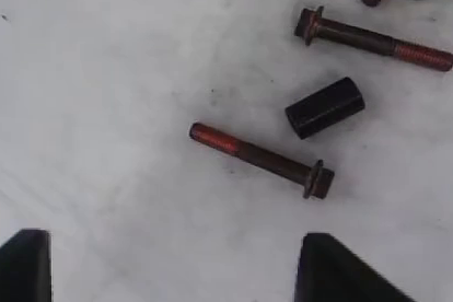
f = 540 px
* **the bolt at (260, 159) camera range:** 26.7 cm
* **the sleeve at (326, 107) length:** 3.5 cm
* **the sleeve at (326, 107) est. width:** 1.7 cm
